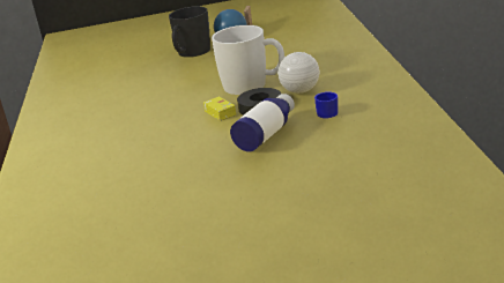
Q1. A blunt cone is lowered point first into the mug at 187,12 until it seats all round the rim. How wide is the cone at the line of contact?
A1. 0.071 m

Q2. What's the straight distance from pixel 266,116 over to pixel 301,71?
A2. 0.150 m

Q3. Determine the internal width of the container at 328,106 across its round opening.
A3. 0.030 m

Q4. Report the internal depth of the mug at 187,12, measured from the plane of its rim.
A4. 0.072 m

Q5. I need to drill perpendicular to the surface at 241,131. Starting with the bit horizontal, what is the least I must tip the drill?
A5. 0 degrees

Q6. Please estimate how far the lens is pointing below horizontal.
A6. 27 degrees

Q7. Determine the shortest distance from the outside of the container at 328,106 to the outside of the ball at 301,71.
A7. 0.051 m

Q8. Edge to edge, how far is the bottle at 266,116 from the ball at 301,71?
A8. 0.058 m

